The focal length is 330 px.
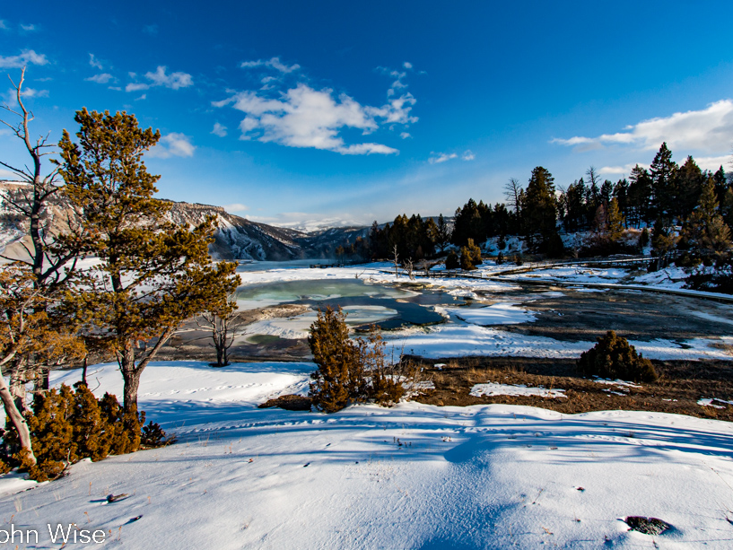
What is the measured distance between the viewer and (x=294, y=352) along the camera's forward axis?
17559mm

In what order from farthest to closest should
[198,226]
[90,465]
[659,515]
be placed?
[198,226] > [90,465] > [659,515]

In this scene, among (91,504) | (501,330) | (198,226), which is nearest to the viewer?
(91,504)

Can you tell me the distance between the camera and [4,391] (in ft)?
18.0

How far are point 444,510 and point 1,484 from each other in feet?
22.3

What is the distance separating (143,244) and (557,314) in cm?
2353

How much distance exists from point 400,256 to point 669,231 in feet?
160

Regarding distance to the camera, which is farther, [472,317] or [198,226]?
[472,317]

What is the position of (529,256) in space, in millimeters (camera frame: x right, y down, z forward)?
(31138, -3491, 60547)

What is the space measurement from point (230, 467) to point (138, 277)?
490 cm

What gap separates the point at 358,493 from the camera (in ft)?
14.1

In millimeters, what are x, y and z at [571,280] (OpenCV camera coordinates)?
(24694, 696, 38144)

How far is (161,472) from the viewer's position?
17.8ft

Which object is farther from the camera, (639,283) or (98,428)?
(639,283)

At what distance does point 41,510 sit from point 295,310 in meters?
24.0

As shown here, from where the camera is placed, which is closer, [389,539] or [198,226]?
[389,539]

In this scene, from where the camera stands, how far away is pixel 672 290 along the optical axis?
96.0ft

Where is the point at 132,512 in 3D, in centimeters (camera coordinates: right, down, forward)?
(-285, 292, 416)

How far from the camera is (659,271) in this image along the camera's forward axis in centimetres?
3586

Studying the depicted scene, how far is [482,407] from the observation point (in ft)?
27.8

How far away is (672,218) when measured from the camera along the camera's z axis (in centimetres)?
5588

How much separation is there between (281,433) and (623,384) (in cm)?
1051

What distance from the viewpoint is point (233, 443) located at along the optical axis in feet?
21.7
